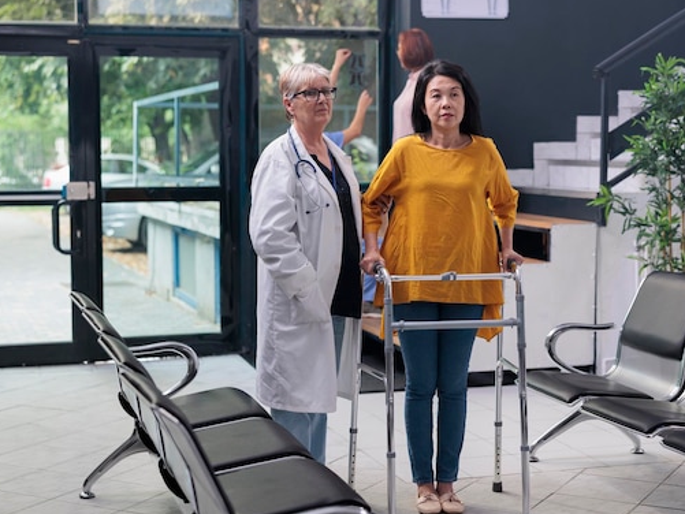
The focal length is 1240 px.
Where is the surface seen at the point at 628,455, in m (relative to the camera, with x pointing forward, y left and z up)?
(5.35, -1.23, -0.86)

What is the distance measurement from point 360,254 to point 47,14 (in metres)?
3.70

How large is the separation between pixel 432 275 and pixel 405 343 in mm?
280

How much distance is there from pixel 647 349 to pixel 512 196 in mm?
1028

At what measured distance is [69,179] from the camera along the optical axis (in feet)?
24.5

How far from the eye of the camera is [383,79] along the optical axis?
26.0ft

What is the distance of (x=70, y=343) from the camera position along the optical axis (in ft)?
24.8

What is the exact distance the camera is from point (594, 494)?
4785 mm

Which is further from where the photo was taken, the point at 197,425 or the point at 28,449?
the point at 28,449

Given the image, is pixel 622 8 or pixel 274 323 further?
pixel 622 8

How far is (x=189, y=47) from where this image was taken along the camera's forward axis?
7.58 metres

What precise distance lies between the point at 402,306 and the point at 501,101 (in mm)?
3729

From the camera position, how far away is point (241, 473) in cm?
356

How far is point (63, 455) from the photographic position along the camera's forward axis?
5378 mm

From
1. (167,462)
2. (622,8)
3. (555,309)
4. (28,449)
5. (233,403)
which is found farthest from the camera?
(622,8)

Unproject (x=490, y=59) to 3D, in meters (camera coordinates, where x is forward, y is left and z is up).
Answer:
(7.85, -0.93, 1.25)

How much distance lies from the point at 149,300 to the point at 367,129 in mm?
1756

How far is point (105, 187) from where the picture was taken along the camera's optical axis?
7.53 metres

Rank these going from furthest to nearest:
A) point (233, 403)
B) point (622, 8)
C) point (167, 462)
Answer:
point (622, 8), point (233, 403), point (167, 462)

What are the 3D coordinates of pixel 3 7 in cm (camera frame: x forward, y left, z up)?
(728, 199, 147)

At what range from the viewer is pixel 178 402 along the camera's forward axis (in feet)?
14.9

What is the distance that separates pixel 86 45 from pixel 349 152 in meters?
1.78

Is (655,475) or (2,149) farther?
(2,149)
